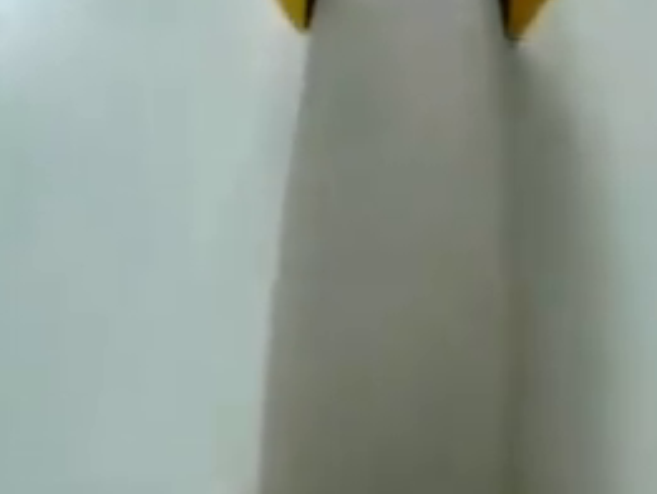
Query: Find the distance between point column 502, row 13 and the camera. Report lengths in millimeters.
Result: 151
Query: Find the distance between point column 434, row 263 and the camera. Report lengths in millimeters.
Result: 107
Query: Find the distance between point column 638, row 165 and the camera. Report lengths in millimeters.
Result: 147
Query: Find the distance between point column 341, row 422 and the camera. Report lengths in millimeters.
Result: 96
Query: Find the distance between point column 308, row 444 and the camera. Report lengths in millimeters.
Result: 95
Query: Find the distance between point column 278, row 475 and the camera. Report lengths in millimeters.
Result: 96
